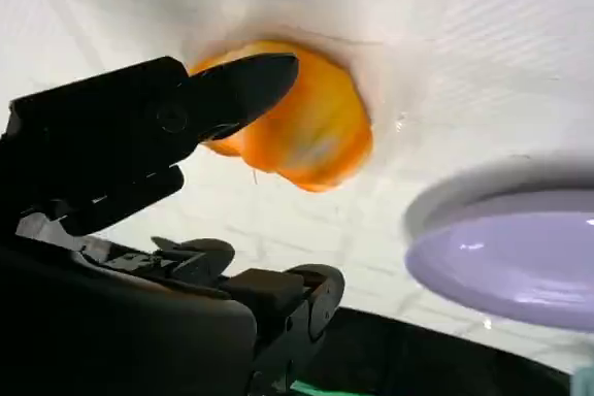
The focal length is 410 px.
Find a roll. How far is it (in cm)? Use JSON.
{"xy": [316, 125], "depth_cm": 17.9}
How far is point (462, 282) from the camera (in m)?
0.332
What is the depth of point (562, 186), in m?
0.211
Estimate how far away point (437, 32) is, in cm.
15.4
